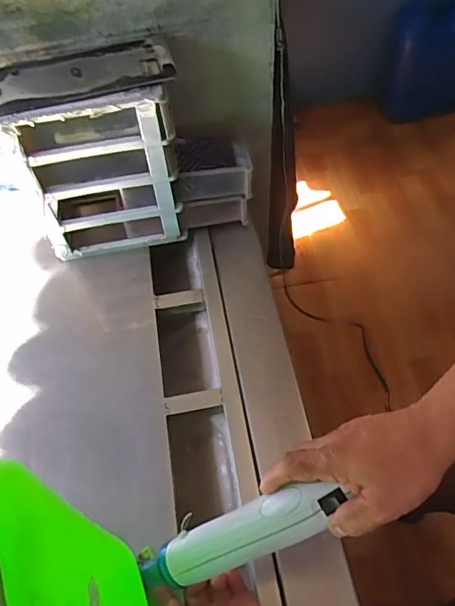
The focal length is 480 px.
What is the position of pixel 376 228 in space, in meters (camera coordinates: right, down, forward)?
(0.531, -0.265, 1.706)

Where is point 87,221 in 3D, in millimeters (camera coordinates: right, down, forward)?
(-221, -128, 768)

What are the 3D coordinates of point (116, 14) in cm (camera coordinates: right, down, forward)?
(-15.6, -40.7, 69.4)

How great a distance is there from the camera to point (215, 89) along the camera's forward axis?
810mm

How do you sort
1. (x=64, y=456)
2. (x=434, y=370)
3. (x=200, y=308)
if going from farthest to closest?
(x=434, y=370), (x=200, y=308), (x=64, y=456)

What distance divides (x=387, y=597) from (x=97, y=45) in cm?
130.6

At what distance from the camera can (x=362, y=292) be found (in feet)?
5.02

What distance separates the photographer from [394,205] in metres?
1.77

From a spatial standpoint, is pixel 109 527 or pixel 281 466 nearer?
pixel 281 466

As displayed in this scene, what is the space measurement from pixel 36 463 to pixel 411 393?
3.449 ft

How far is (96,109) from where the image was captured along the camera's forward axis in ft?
2.05

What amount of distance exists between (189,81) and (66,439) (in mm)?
580

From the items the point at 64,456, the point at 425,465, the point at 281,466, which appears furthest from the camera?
the point at 64,456

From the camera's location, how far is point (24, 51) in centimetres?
71.1

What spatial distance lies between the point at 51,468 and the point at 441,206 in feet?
5.38

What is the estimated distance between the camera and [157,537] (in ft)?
1.74

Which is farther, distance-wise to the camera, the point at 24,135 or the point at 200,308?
the point at 200,308

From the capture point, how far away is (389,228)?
1713 millimetres

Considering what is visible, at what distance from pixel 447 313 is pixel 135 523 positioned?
1.20 metres

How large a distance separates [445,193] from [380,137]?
37.1cm

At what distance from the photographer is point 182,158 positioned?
82.8 cm

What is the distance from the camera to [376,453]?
345mm

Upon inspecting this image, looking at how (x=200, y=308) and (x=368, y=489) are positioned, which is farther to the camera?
(x=200, y=308)
